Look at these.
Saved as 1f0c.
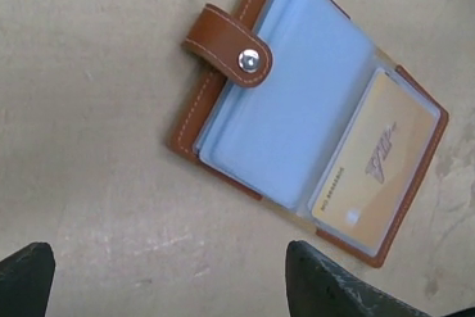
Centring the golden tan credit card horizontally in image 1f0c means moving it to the left.
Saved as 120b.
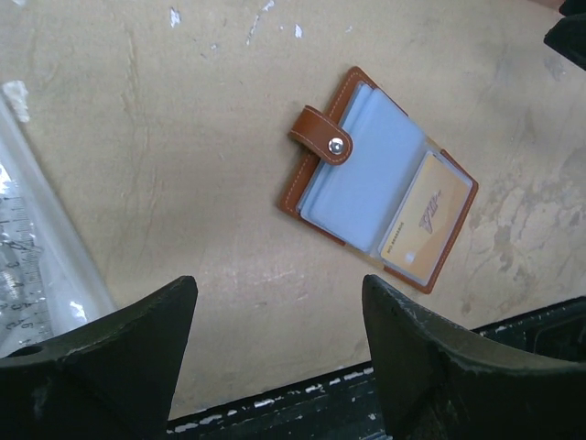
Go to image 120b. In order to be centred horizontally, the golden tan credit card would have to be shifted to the left.
